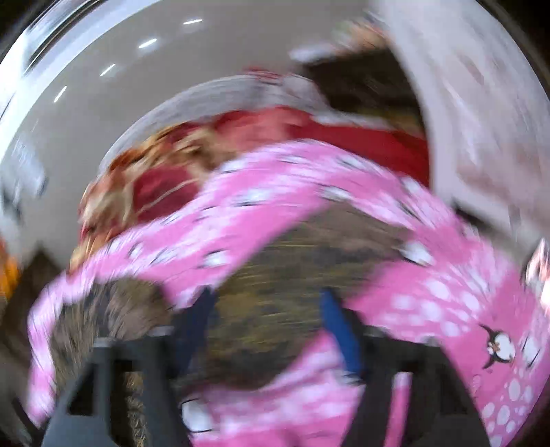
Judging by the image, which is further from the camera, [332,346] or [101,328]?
[101,328]

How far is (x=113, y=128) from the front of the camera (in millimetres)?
852

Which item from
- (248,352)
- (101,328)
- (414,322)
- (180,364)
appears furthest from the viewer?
(101,328)

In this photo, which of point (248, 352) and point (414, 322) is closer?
point (414, 322)

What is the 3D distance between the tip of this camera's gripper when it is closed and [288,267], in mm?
85

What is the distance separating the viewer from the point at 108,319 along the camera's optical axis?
24.7 centimetres

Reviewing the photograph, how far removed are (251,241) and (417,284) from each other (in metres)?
0.190

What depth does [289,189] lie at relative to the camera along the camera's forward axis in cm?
30.0

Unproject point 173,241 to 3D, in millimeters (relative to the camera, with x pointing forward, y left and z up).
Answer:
(365, 171, -13)

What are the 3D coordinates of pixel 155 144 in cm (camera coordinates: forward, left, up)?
(70.1, 43.6, 35.6)

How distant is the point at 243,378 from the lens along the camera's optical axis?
0.155 metres

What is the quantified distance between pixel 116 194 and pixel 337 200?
737 mm

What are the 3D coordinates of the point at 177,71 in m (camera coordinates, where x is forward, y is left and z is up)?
(0.805, 0.472, 0.874)

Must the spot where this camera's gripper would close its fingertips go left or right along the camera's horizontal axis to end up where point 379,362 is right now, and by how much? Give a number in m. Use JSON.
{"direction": "right", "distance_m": 0.040}

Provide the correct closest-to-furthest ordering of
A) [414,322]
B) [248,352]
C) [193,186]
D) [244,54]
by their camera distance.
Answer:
1. [414,322]
2. [248,352]
3. [193,186]
4. [244,54]

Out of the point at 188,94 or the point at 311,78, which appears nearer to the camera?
the point at 188,94

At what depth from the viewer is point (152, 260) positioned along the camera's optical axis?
1.074 feet

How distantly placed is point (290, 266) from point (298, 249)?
21 millimetres

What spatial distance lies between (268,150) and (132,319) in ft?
1.343

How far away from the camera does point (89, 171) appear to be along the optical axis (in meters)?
0.924

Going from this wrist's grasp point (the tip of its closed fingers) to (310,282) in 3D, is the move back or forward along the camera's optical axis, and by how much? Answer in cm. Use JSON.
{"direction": "forward", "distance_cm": 6.1}

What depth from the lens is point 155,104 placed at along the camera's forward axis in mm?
871

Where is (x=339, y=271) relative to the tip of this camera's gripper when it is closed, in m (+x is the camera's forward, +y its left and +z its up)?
(0.053, -0.067, 0.002)

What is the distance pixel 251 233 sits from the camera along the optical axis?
0.265 m

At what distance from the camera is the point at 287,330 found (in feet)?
0.559

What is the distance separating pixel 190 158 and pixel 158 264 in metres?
0.511

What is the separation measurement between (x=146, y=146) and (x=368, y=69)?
0.978 metres
